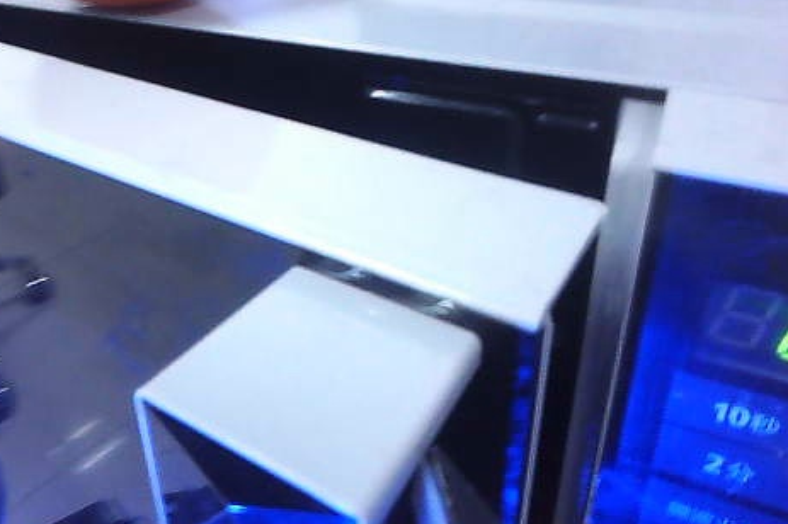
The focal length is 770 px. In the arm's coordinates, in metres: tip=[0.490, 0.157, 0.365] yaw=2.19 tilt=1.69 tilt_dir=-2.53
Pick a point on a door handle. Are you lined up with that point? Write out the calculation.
Door handle: at (300, 407)
Going straight down, the gripper lands at: (211, 460)
Error right in the image: about 0.011 m
Error up in the image: about 0.007 m
Image right, in the arm's axes = (cos(yaw), sin(yaw)) = (cos(2.19), sin(2.19)) = (-0.580, 0.814)
Image up, in the arm's axes = (-sin(yaw), cos(yaw)) = (-0.814, -0.580)
Move = error right * image right + error up * image up = 0.011 * (-0.580, 0.814) + 0.007 * (-0.814, -0.580) = (-0.012, 0.005) m
New position = tip + move = (0.490, 0.157) + (-0.012, 0.005) = (0.478, 0.162) m
Distance to move = sqrt((-0.012)^2 + 0.005^2) = 0.013 m
Lined up (within 0.02 m)? 0.013 < 0.02, so yes
